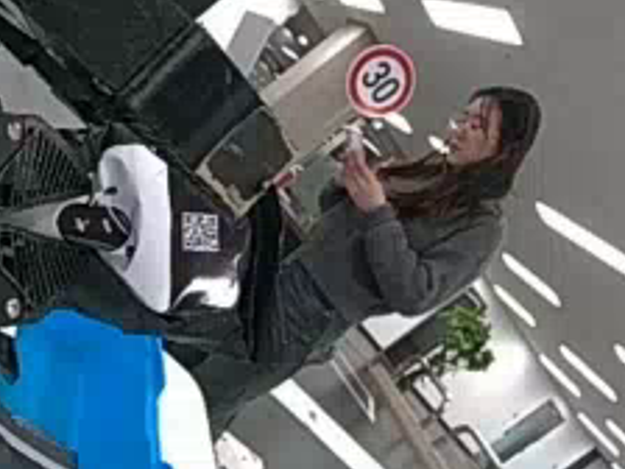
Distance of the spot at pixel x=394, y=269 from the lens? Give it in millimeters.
About 1388 millimeters.
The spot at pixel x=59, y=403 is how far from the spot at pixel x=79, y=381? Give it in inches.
Around 1.3 inches, point to point.
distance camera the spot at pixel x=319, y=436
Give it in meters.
Around 4.086 meters.
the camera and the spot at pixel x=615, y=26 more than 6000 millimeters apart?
nope
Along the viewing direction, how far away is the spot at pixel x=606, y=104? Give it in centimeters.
357.7 centimeters.
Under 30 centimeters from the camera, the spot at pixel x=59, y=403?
nope
